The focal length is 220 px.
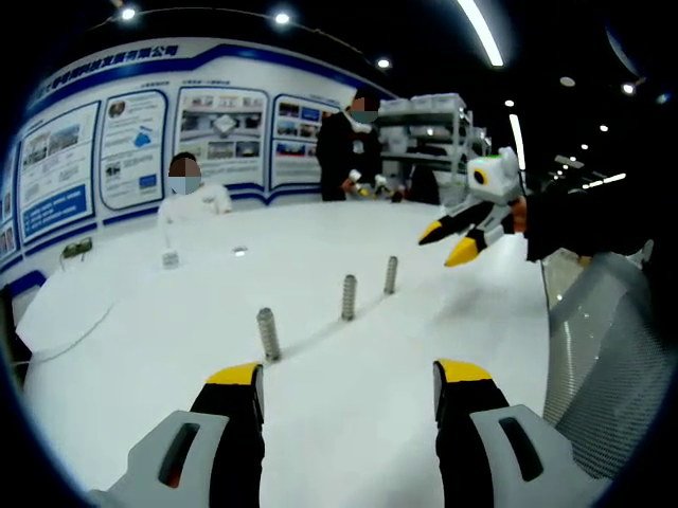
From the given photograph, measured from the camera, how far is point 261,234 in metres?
0.613

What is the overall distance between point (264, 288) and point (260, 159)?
2.092 m

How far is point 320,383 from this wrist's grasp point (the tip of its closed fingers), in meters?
0.084

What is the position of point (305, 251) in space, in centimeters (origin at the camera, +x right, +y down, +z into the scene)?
(-8.5, -1.8, 49.6)

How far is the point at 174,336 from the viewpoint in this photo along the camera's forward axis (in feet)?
0.658

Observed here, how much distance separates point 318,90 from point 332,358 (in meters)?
2.823

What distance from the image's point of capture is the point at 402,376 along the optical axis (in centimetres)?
18.7

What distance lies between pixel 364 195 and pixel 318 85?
1771mm

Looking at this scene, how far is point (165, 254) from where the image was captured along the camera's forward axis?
338 mm

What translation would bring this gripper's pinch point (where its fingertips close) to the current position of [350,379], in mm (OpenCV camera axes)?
(2, 51, 69)

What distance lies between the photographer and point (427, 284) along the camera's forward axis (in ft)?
1.214

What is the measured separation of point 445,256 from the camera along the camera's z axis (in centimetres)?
51.5

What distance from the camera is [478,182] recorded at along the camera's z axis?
0.906 ft

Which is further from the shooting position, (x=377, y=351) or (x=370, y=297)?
(x=370, y=297)

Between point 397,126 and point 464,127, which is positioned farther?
point 397,126

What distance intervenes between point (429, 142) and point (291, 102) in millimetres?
2575

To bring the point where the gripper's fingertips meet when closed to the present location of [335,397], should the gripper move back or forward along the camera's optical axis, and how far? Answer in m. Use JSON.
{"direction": "forward", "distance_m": 0.049}

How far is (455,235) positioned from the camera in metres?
0.739

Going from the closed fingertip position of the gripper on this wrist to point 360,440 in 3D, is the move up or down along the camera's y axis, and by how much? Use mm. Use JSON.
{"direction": "down", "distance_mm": 75}

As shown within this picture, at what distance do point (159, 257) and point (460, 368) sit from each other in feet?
1.969

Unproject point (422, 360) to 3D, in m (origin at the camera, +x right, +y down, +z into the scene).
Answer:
(0.081, 0.105, 0.207)

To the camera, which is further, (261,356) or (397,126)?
(397,126)

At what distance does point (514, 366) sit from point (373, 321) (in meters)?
0.186

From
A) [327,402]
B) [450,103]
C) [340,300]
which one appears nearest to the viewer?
[327,402]

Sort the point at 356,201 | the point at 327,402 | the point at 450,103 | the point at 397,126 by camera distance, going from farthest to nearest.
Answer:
the point at 397,126 > the point at 450,103 > the point at 356,201 > the point at 327,402

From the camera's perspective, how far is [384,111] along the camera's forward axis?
2347 millimetres

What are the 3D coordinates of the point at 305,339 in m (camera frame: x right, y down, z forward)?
(-0.042, 0.087, 0.233)
